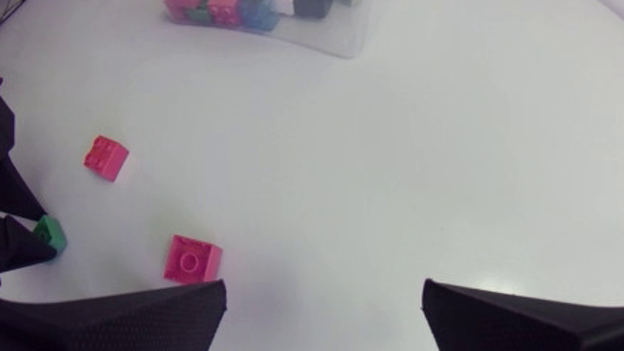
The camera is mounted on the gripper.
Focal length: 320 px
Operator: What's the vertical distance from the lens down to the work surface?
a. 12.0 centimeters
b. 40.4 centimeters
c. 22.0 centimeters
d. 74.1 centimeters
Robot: c
